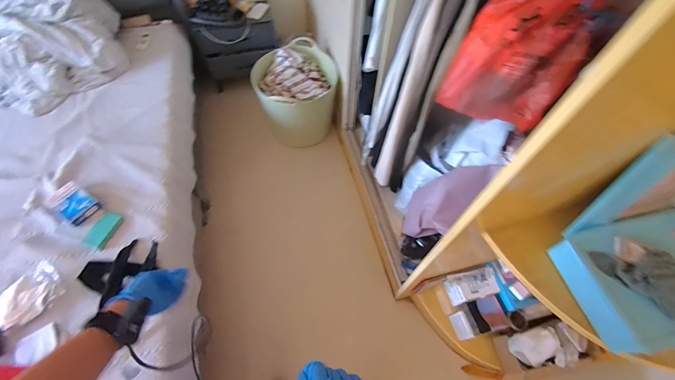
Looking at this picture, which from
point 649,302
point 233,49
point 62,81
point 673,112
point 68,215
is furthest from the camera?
point 233,49

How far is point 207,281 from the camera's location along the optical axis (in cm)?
144.1

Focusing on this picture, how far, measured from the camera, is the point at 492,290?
3.452ft

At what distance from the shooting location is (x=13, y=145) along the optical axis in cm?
115.2

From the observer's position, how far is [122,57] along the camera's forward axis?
134.3 cm

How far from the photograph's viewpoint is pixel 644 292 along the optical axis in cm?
57.2

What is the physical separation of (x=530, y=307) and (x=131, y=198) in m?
1.458

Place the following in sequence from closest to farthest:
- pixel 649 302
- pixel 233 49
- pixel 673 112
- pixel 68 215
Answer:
pixel 649 302, pixel 673 112, pixel 68 215, pixel 233 49

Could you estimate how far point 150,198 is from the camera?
42.56 inches

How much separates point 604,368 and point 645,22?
6.175 ft

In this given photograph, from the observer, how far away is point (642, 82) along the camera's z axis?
0.714 metres

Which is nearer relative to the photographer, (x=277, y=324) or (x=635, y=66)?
(x=635, y=66)

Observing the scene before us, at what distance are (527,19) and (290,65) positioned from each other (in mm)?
1233

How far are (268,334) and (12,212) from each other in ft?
3.472

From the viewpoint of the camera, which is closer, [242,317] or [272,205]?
[242,317]

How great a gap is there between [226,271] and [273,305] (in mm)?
292

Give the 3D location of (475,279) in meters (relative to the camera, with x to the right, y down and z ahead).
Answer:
(0.495, 0.320, 1.081)

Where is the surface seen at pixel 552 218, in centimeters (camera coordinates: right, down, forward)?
(51.3, 6.9, 72.0)

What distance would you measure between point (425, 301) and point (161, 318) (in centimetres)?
100.4

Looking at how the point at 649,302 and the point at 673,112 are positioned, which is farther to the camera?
the point at 673,112

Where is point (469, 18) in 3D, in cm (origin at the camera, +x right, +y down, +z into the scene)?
(33.0, -42.8, 75.0)

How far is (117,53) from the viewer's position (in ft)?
4.404

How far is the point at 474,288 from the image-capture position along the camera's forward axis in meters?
1.074
